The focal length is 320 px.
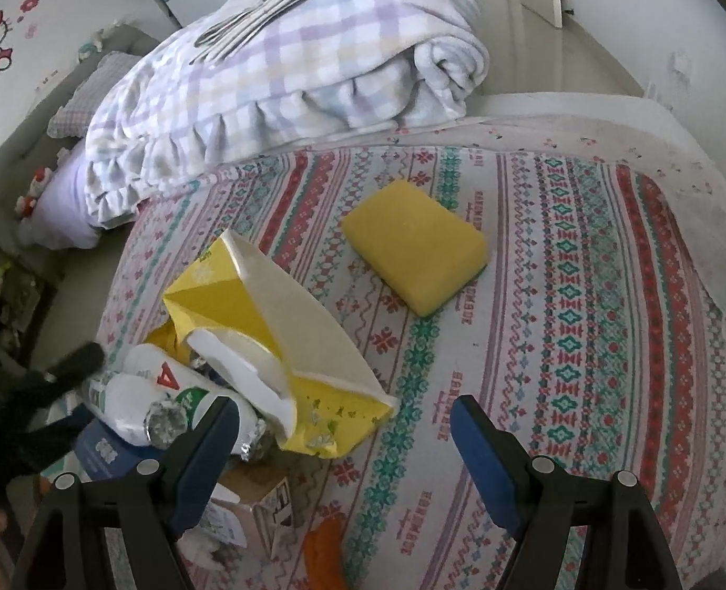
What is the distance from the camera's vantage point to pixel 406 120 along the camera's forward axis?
26.5 centimetres

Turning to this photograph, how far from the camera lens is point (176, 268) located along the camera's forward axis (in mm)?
299

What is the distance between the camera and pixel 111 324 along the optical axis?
0.978ft

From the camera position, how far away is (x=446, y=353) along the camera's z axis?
18.6cm

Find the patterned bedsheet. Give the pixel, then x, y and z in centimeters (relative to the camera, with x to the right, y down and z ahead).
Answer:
(581, 281), at (14.3, -1.1, 17.8)

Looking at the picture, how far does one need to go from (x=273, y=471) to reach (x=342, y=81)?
0.287 metres

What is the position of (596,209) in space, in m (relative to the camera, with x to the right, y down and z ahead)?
(0.180, -0.068, 0.196)

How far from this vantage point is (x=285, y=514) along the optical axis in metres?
0.146

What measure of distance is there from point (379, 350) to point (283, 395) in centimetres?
8.8

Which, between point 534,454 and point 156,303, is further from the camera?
point 156,303

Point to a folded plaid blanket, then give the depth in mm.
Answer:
[292, 59], 223 mm

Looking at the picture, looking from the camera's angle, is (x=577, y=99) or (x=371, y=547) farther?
(x=577, y=99)

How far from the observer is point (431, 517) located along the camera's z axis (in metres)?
0.143

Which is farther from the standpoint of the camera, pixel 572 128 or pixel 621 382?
pixel 572 128

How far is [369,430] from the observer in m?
0.148

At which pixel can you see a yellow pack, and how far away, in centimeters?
[417,244], 19.1 centimeters

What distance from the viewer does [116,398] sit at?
0.122 meters

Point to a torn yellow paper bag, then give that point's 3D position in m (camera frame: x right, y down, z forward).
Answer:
(258, 323), at (-0.043, 0.011, 0.128)

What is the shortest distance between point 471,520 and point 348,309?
0.154 meters

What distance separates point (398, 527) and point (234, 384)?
0.395 ft

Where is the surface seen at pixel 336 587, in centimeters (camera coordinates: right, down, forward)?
(-1.2, 15.6, 12.0)

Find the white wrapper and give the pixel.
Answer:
(144, 391)

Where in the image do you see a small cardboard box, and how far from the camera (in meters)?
(258,507), 0.126 meters
